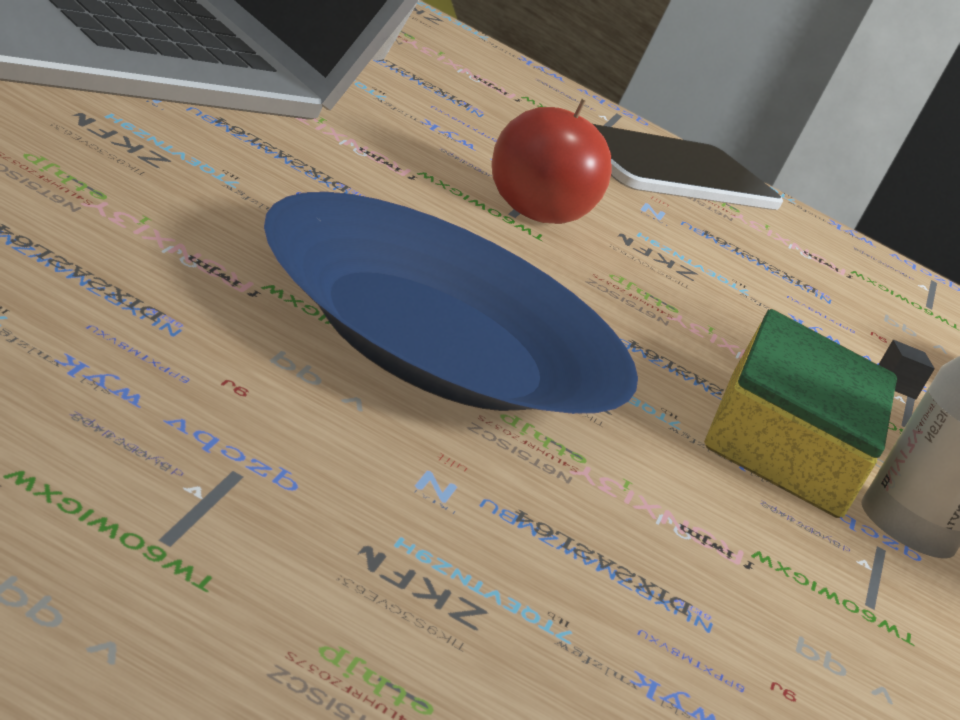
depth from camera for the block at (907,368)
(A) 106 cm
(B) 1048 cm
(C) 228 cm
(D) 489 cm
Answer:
(A) 106 cm
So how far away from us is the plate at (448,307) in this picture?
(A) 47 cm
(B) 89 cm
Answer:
(B) 89 cm
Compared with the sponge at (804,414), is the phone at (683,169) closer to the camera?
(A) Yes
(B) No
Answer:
(B) No
